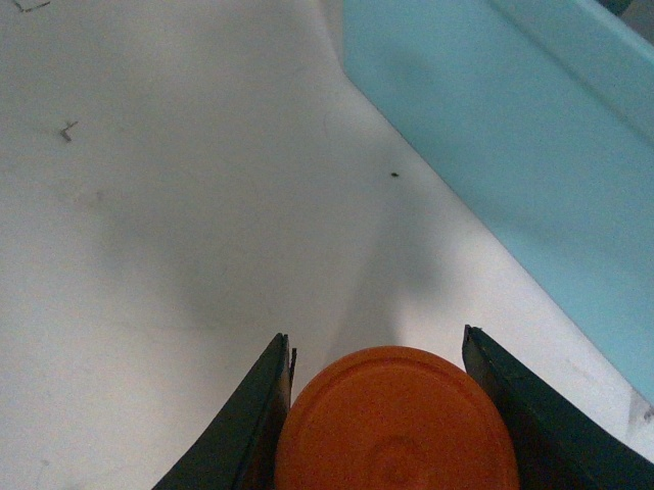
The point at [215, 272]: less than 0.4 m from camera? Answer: yes
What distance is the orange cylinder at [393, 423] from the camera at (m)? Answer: 0.074 m
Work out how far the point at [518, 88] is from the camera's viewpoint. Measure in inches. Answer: 4.8 in
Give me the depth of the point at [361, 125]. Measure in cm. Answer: 20.7 cm
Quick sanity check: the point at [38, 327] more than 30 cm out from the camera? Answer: no
